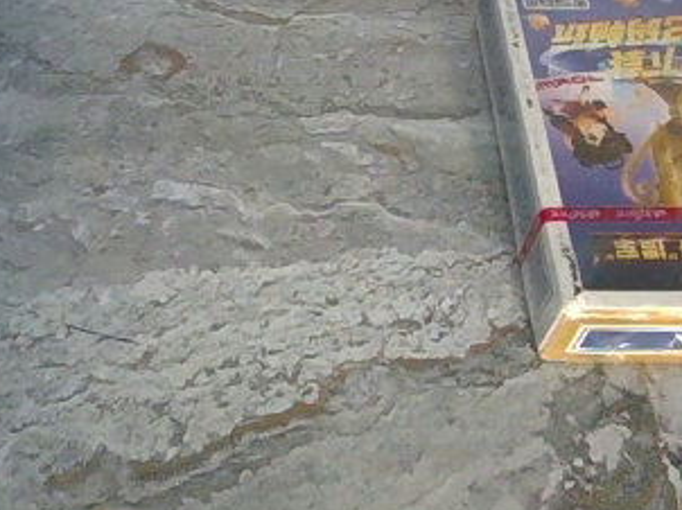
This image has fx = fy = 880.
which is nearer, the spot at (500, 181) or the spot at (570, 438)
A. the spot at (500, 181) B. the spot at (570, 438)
B.
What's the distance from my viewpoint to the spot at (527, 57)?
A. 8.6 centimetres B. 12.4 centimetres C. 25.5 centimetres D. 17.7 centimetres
D.
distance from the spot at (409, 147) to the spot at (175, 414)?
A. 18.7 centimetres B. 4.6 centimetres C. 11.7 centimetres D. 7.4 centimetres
D.
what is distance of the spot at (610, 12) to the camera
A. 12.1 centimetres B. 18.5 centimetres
B.
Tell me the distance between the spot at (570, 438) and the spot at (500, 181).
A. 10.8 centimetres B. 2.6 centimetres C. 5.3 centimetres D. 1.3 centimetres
C.
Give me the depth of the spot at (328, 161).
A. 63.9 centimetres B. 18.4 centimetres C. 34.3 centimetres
B.
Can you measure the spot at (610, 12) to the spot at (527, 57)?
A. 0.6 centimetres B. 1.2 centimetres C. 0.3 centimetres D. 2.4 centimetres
D.
